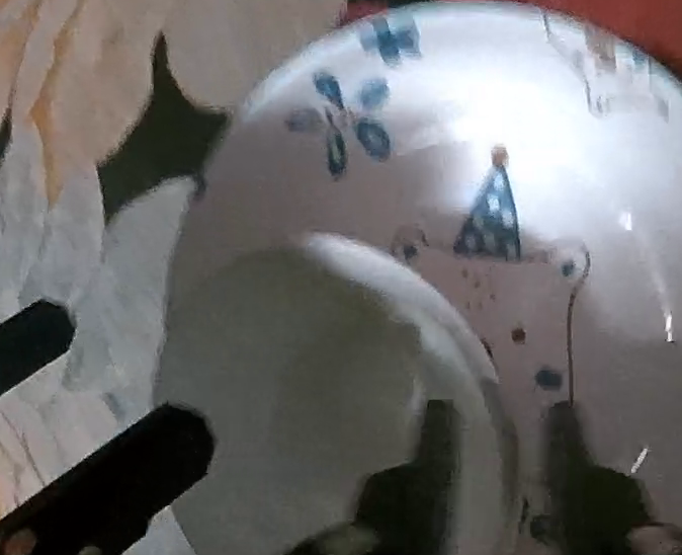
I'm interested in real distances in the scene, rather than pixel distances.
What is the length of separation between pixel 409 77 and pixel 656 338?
0.337ft

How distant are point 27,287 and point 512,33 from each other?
12.03 inches

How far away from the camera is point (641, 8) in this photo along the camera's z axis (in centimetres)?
18.7

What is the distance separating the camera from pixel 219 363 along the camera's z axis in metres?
0.17

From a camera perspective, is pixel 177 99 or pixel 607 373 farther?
pixel 177 99

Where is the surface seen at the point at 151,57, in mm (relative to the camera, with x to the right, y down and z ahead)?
(-102, -110, 296)

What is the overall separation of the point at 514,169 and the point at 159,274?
0.577ft

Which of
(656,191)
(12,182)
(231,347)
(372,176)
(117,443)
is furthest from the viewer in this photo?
(12,182)

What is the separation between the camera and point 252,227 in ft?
0.67

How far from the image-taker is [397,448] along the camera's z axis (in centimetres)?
17.5

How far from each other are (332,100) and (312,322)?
0.230 ft

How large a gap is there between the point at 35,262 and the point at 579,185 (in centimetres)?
30.0

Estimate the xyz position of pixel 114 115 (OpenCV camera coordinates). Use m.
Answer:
(-0.122, -0.082, 0.306)

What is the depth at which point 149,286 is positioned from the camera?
28.4 centimetres

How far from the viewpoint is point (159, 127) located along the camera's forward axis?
0.945 feet

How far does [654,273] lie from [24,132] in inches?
14.17

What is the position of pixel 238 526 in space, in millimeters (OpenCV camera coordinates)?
(-33, 71, 171)

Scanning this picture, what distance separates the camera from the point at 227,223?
20.3 centimetres

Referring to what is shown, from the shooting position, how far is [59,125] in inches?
13.01

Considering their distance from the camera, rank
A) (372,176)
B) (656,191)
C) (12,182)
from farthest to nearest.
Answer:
(12,182)
(372,176)
(656,191)

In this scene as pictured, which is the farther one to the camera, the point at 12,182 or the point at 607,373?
the point at 12,182

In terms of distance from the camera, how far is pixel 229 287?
160 mm
